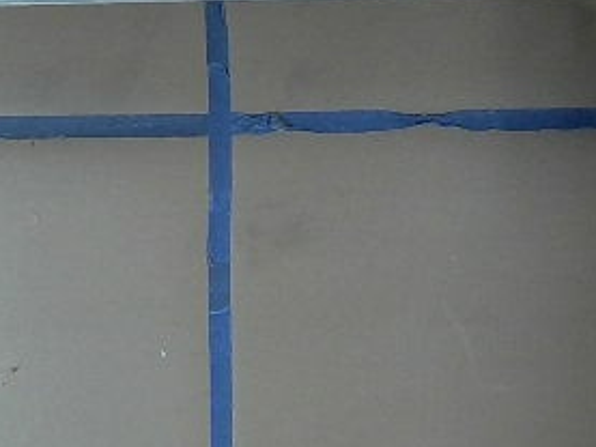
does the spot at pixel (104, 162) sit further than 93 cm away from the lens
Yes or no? no
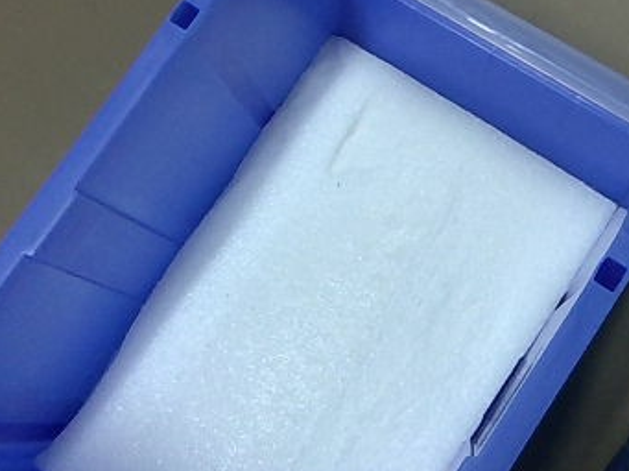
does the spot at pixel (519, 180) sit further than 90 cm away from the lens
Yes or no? no
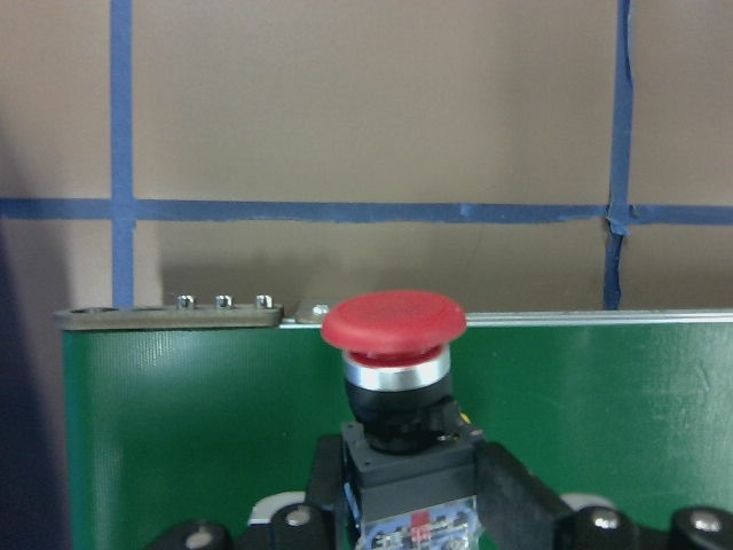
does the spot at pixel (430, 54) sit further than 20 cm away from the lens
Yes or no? yes
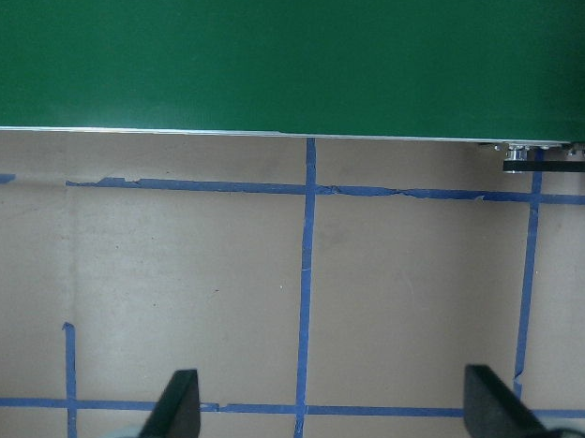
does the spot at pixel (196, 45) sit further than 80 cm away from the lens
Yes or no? no
